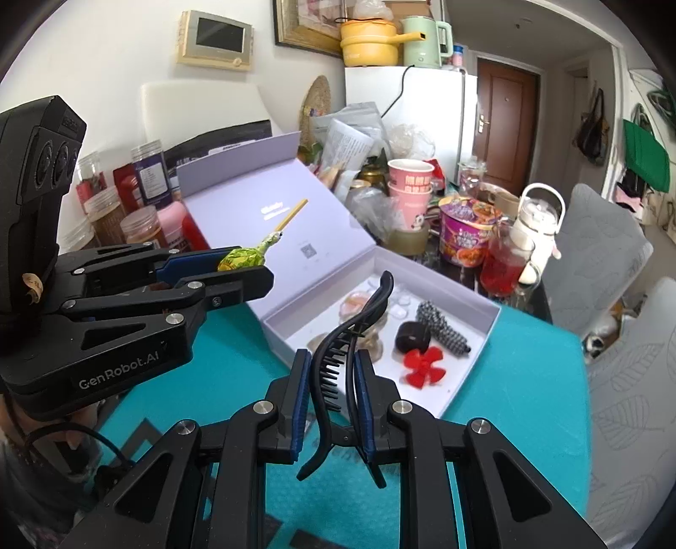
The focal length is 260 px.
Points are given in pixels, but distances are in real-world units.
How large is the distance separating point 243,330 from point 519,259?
44.4 centimetres

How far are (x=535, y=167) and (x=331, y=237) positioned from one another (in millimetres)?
3710

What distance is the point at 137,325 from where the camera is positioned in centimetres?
7.1

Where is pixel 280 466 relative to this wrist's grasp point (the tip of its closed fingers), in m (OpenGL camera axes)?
(-0.054, -0.146, -0.089)

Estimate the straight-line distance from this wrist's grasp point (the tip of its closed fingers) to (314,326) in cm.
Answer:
23.5

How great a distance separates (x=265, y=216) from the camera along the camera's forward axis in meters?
0.36

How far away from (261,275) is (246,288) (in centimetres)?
1.1

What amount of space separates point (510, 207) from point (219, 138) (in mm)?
737

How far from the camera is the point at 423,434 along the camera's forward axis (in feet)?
0.21

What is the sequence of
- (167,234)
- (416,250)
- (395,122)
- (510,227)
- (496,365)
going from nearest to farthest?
(496,365), (167,234), (510,227), (416,250), (395,122)

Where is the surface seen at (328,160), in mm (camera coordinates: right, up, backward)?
(-9, 298, -559)

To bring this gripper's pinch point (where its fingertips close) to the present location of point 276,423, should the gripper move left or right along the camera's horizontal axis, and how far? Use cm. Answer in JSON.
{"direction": "left", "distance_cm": 1.9}

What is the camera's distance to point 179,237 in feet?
1.19

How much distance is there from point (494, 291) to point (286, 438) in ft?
1.48

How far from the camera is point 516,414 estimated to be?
22.8cm

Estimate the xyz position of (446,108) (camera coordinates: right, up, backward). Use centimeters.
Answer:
(41.0, 64.5, -70.4)

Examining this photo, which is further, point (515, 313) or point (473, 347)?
point (515, 313)

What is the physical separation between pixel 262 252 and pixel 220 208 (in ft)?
0.79

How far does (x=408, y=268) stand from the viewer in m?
0.38

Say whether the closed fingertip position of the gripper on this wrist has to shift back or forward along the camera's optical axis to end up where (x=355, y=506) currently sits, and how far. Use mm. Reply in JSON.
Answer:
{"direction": "forward", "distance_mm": 53}

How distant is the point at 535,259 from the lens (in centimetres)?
37.0

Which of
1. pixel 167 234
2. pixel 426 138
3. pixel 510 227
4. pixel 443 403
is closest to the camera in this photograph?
pixel 443 403

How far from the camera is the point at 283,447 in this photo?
0.210 ft

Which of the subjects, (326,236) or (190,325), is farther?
(326,236)

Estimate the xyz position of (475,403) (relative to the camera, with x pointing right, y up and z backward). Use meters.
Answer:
(0.170, -0.137, -0.254)

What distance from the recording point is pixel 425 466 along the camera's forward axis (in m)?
0.05

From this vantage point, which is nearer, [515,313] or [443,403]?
[443,403]
